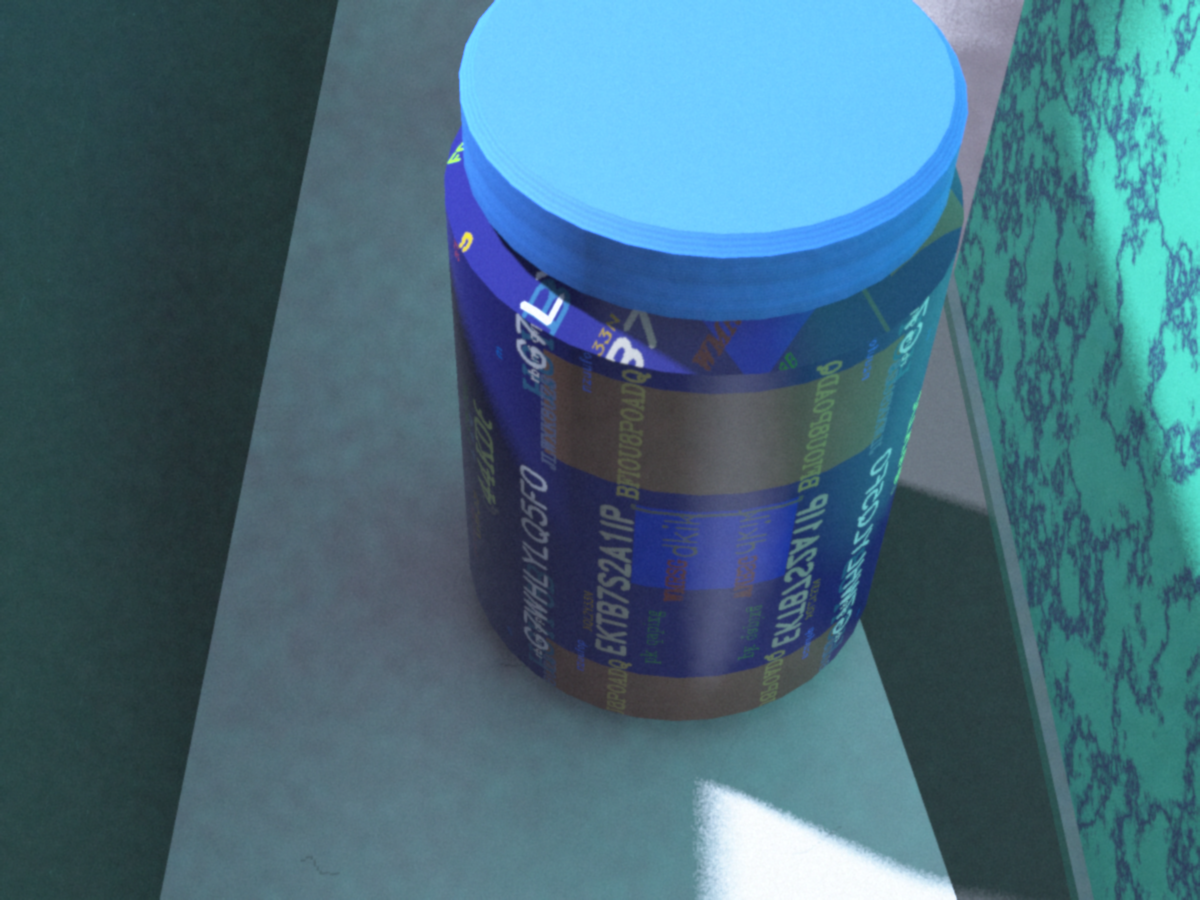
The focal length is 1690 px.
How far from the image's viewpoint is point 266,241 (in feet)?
1.095

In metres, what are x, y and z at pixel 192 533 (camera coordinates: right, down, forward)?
(-0.068, 0.014, 0.280)

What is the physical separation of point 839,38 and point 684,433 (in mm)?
57

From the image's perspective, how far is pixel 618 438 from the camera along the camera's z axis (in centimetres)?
22.7

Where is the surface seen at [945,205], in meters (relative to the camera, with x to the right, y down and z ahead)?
(0.046, -0.032, 0.224)

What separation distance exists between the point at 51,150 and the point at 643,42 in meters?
0.077

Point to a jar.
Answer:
(693, 329)

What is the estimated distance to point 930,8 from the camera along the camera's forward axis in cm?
169.6

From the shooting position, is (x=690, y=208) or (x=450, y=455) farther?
(x=450, y=455)

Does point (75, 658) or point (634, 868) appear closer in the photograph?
point (75, 658)

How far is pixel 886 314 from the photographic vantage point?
0.719ft

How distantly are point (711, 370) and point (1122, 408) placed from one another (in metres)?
0.881

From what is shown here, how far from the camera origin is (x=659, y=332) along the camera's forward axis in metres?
0.214

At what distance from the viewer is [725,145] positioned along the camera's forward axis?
21.1 centimetres

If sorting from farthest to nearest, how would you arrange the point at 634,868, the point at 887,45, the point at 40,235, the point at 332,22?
the point at 332,22 > the point at 634,868 > the point at 887,45 > the point at 40,235

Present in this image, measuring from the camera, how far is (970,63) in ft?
5.389

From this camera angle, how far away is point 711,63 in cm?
22.1

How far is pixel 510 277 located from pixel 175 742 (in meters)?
0.104
